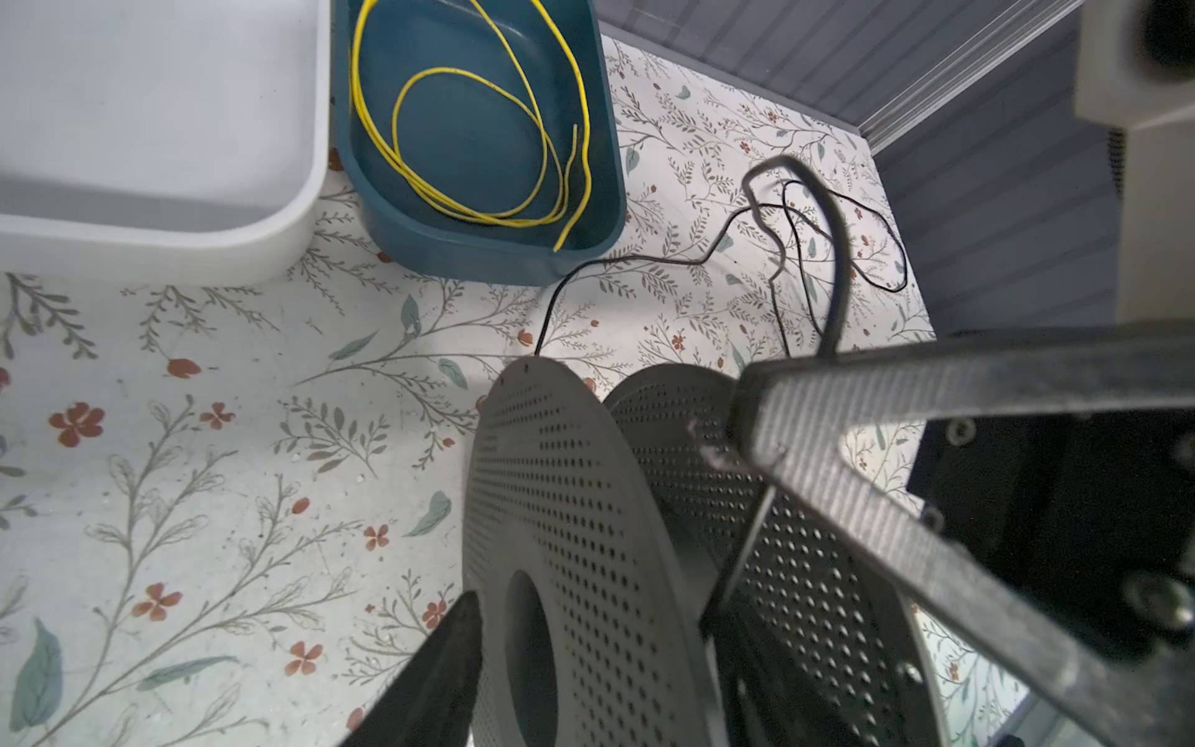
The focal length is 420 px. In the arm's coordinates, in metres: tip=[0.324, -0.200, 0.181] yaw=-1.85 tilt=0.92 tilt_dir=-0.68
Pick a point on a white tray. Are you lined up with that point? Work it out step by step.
White tray: pixel (164, 110)
Spot straight below the gripper: (456, 573)
Offset right in the image ≈ -0.176 m
Offset up in the image ≈ 0.217 m
Image right, in the arm's axes = (cos(yaw), sin(yaw)) = (cos(-1.85), sin(-1.85)) = (-0.276, -0.961)
Image up, in the arm's axes = (-sin(yaw), cos(yaw)) = (0.961, -0.276)
Move = offset right * image right + offset up * image up = -0.176 * (-0.276, -0.961) + 0.217 * (0.961, -0.276) = (0.257, 0.109) m
Target = tip + move = (0.324, -0.200) + (0.257, 0.109) = (0.581, -0.091) m
Length of the move = sqrt(0.257^2 + 0.109^2) = 0.279 m
Lined up (within 0.02 m)? 0.279 >= 0.02, so no
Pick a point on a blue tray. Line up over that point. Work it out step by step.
Blue tray: pixel (467, 136)
Spot straight below the gripper: (456, 573)
Offset right in the image ≈ -0.024 m (as if seen from straight overhead; perspective puts the point's pixel right of the landing spot)
Offset up in the image ≈ 0.275 m
Image right, in the arm's axes = (cos(yaw), sin(yaw)) = (cos(-1.85), sin(-1.85)) = (-0.276, -0.961)
Image up, in the arm's axes = (-sin(yaw), cos(yaw)) = (0.961, -0.276)
Move = offset right * image right + offset up * image up = -0.024 * (-0.276, -0.961) + 0.275 * (0.961, -0.276) = (0.271, -0.053) m
Target = tip + move = (0.324, -0.200) + (0.271, -0.053) = (0.595, -0.253) m
Length of the move = sqrt(0.271^2 + (-0.053)^2) = 0.276 m
Lined up to begin with (within 0.02 m)? 0.276 >= 0.02, so no
